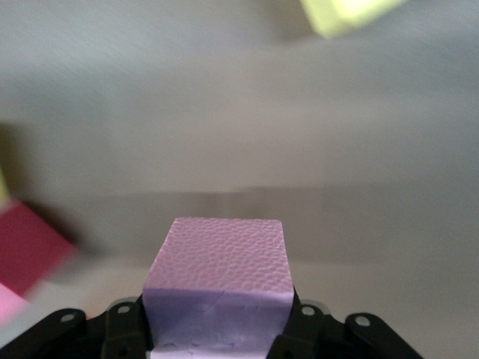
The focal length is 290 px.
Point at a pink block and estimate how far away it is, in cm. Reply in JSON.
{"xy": [218, 292], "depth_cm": 11.3}
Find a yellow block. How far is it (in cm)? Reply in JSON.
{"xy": [343, 11], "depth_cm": 11.8}
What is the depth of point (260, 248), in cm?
13.8
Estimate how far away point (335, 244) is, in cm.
22.9
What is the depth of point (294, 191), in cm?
21.3
